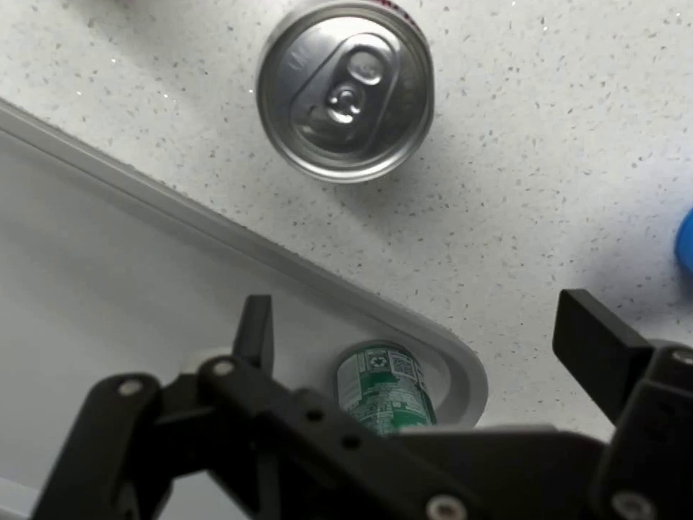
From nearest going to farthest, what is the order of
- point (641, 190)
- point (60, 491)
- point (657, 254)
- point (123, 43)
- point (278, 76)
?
point (60, 491)
point (278, 76)
point (123, 43)
point (641, 190)
point (657, 254)

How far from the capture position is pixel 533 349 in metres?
0.343

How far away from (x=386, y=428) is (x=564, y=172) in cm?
16.2

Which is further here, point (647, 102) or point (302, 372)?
point (302, 372)

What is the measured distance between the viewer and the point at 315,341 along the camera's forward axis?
32.9cm

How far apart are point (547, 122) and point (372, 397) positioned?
0.168 meters

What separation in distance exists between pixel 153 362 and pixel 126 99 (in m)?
0.165

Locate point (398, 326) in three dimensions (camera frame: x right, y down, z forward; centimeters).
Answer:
(3.0, 3.9, 30.8)

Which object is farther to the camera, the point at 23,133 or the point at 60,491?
the point at 23,133

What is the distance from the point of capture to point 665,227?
0.994 feet

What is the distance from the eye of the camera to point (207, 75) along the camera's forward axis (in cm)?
25.0

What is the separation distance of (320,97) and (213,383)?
91mm

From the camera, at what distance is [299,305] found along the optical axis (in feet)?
1.035

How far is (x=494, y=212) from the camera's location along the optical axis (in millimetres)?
294

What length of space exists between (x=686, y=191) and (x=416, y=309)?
6.20 inches

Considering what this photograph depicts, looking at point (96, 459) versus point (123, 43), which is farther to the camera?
point (123, 43)

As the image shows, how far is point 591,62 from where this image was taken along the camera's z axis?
25.7 centimetres

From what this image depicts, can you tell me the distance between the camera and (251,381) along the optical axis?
105mm

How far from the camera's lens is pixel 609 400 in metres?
0.139

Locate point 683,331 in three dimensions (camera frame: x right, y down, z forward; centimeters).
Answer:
(20.8, 4.4, 34.0)

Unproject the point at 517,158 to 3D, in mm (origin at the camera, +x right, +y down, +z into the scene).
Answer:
(89, -53, 279)

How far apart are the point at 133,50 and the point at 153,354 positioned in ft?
0.600

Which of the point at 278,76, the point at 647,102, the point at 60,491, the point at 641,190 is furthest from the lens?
the point at 641,190
